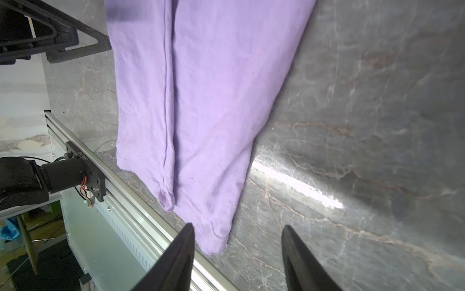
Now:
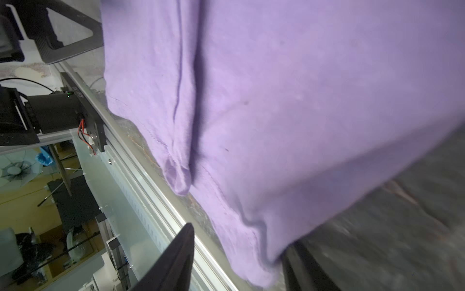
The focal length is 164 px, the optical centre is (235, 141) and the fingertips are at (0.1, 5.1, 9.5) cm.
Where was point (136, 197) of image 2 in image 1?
[132, 233]
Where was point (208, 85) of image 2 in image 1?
[180, 148]
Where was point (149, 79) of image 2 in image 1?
[149, 147]
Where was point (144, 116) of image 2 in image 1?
[145, 167]
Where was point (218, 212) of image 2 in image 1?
[192, 216]
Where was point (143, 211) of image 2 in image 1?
[138, 245]
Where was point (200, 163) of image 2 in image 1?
[179, 189]
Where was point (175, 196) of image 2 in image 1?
[165, 218]
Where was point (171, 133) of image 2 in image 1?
[162, 175]
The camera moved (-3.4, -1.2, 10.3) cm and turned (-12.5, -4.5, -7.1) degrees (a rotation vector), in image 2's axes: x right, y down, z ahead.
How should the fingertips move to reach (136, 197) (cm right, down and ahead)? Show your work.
In image 1: (132, 233)
Lens distortion: small, but non-square pixels can throw off triangulation
Depth by eye: about 25.5 cm
Right of the camera: about -15.6 cm
Down from the camera: about 8.1 cm
From the fingertips = (right, down, depth) - fingertips = (-15.6, 8.1, 25.5) - (0.1, 5.1, 9.5) = (-15.7, 3.0, 16.0) cm
Between the fingers? no
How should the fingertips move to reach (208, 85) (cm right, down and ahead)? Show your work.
In image 1: (180, 148)
Lens distortion: small, but non-square pixels can throw off triangulation
Depth by eye: about 8.1 cm
Right of the camera: about -1.3 cm
Down from the camera: about -2.6 cm
From the fingertips = (right, down, depth) - fingertips = (-1.3, -2.6, 8.1) - (0.1, 5.1, 9.5) = (-1.4, -7.7, -1.4) cm
Between the fingers? no
